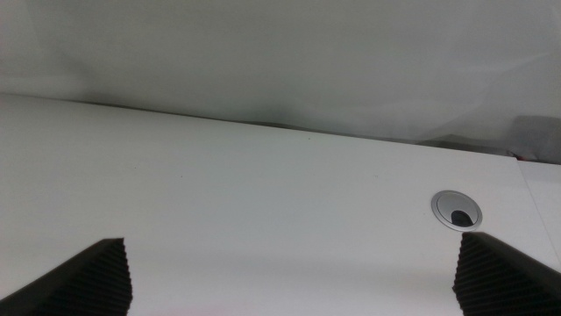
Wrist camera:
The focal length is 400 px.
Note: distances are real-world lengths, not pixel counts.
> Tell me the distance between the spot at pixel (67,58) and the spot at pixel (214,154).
Around 21.2 centimeters.
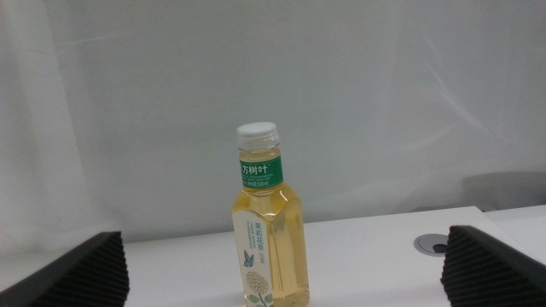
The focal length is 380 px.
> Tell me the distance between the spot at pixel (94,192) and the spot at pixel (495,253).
Around 59.7 centimeters.
